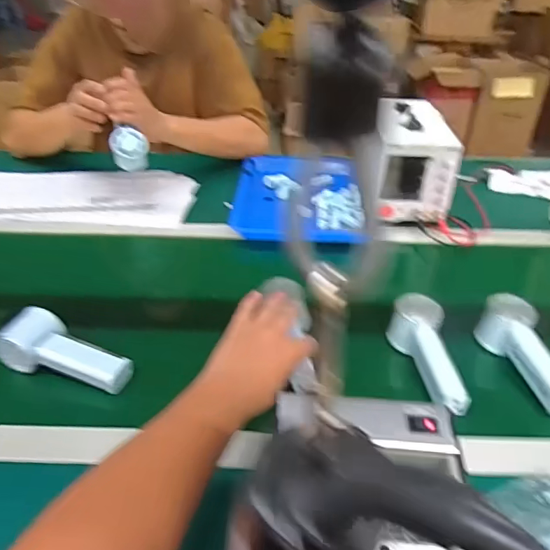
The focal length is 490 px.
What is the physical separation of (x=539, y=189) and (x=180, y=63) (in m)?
0.850

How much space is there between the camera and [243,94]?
1150 millimetres

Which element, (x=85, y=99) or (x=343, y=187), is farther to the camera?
(x=343, y=187)

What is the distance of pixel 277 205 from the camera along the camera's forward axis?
0.929 meters

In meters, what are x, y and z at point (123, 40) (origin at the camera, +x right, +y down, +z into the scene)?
(-0.359, -0.556, 1.152)

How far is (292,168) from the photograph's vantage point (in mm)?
1085

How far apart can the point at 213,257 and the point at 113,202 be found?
0.225m

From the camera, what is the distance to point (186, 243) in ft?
3.184

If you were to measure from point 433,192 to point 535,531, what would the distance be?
0.569m

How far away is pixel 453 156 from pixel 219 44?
2.038ft

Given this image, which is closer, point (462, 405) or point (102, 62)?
point (462, 405)

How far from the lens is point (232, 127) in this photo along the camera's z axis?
107.2cm

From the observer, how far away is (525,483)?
0.452m

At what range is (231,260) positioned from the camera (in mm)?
1013

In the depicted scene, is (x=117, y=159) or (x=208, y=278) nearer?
(x=117, y=159)

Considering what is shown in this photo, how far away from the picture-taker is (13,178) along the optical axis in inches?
39.93

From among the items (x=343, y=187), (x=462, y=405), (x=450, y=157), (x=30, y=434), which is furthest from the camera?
(x=343, y=187)

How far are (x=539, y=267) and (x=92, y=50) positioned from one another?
1119 millimetres

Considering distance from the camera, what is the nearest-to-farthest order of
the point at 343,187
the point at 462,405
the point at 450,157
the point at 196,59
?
the point at 462,405
the point at 450,157
the point at 343,187
the point at 196,59

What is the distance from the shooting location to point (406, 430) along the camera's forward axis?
0.330 m

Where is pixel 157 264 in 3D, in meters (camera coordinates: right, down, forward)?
(-0.231, -0.020, 0.957)

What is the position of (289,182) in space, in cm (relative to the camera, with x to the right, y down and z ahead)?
(3.0, -19.4, 101.9)

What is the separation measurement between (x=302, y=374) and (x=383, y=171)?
450 millimetres
